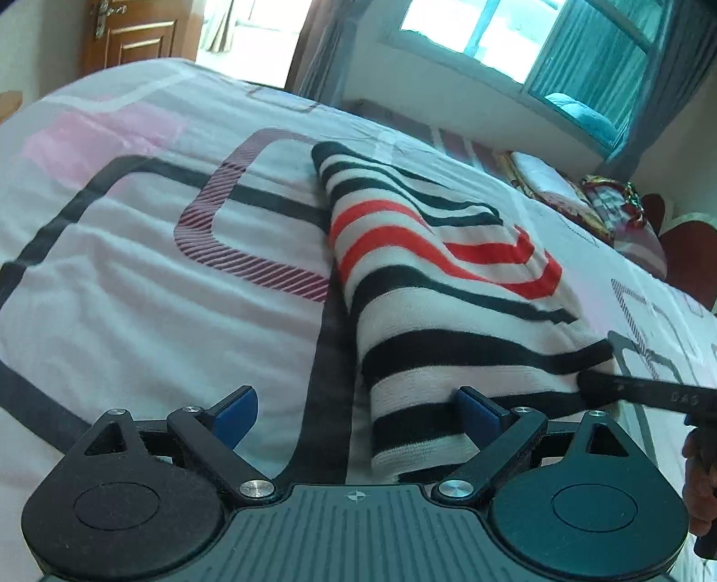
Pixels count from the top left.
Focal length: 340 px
1. How far is the bed at (130, 286) from where the picture was taken? No need to be exact.
17 centimeters
2. What's the camera's distance to the spot at (254, 145)? No need to be exact.
31 centimeters
3. I want the one farther from the camera, the spot at (221, 189) or the spot at (387, 137).
the spot at (387, 137)
